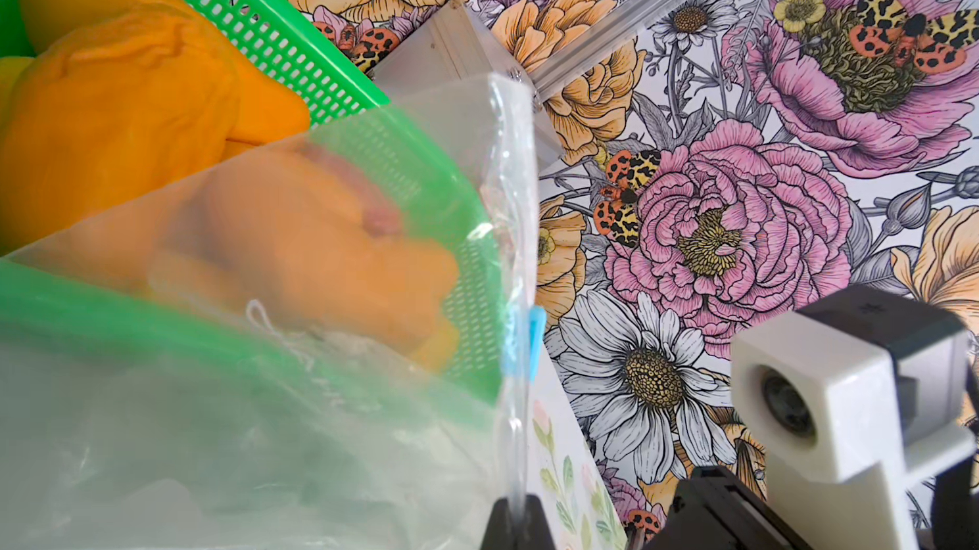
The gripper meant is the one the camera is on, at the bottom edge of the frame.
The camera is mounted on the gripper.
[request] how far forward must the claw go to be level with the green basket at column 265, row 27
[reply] I'd say 0.293 m.
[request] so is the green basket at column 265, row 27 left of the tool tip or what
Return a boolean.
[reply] True
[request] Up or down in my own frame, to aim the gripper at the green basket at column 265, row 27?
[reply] Move up.
